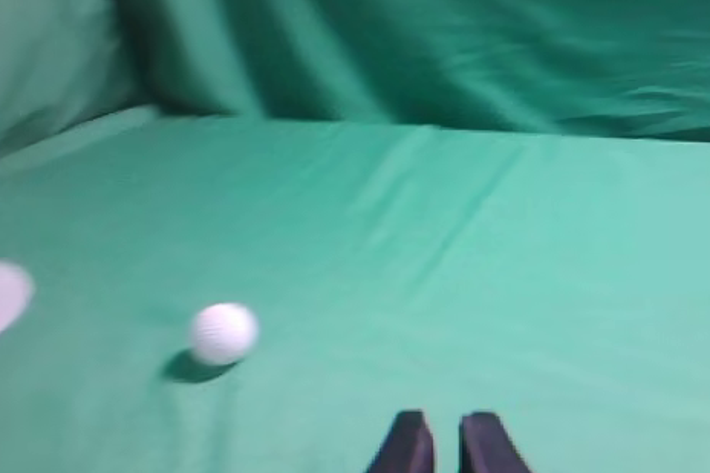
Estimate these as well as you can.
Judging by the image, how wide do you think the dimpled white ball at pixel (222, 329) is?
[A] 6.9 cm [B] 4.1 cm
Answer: B
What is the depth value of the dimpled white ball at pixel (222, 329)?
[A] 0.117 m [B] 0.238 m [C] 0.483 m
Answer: C
